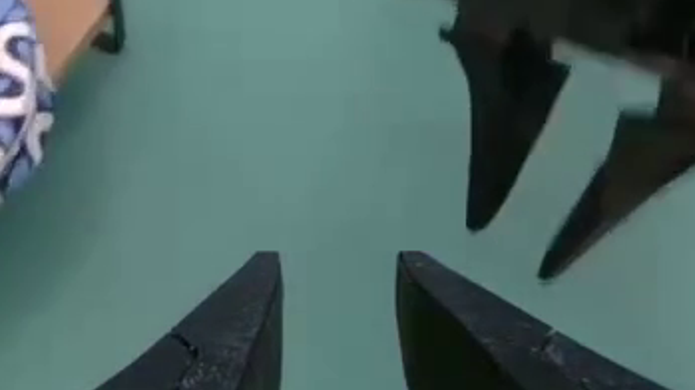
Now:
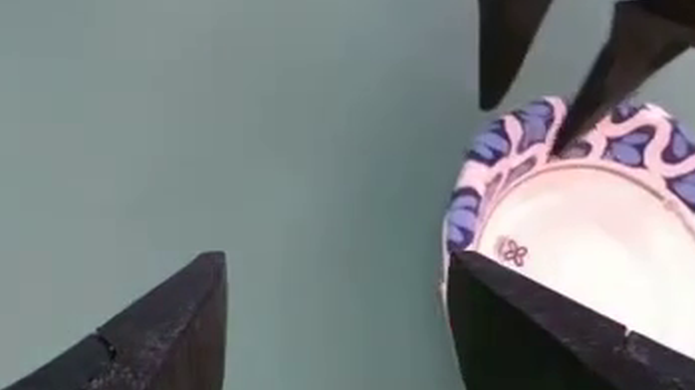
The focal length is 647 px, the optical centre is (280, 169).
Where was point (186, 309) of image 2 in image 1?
on the gripper
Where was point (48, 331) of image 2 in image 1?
out of view
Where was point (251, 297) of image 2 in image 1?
out of view
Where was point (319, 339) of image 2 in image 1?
out of view
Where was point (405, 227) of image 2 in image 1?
out of view
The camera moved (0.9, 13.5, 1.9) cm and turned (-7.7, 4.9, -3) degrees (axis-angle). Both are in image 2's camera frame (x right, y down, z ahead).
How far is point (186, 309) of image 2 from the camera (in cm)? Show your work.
In image 1: it moves with the camera, so can't triangulate
Depth ≈ 8.2 cm
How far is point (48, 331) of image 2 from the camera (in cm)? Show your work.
In image 1: out of view, so can't triangulate
Depth ≈ 24.4 cm
